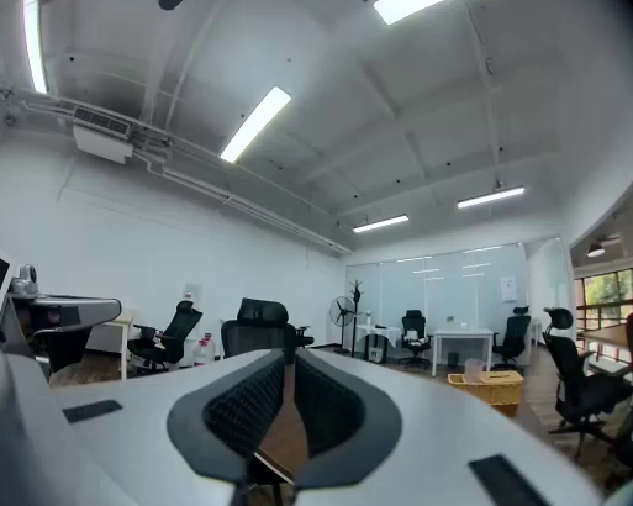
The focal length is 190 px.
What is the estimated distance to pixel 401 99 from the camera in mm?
2061

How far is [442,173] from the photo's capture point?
123.47 inches

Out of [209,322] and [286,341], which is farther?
[209,322]

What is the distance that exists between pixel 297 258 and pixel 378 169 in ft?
8.406

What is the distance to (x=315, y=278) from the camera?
464.7 cm

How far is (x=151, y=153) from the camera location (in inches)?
71.35

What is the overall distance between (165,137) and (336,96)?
7.287 ft

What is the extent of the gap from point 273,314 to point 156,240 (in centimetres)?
242.6

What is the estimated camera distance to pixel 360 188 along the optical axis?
405.7 cm

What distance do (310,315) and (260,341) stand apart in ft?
11.115

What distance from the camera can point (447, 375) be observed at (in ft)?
8.095

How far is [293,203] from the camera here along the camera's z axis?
4127mm

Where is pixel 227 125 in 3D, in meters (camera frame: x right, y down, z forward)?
(-1.290, -1.972, 2.320)

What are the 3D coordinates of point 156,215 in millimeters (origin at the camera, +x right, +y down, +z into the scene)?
(-2456, -613, 2235)

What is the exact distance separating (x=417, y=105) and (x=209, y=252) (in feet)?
12.783

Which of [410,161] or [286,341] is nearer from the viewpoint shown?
[286,341]

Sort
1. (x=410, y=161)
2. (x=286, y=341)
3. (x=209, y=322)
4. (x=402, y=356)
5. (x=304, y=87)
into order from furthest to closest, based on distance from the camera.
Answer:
(x=402, y=356) > (x=410, y=161) > (x=209, y=322) > (x=304, y=87) > (x=286, y=341)

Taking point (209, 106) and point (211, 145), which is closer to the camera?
point (209, 106)

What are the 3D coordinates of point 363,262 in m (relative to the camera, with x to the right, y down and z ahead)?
(1.258, 0.244, 4.983)

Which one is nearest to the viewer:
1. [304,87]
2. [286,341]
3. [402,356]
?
[286,341]

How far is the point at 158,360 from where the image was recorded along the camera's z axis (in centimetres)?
132.8

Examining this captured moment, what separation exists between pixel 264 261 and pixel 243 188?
1480mm

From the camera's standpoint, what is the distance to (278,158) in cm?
324.4
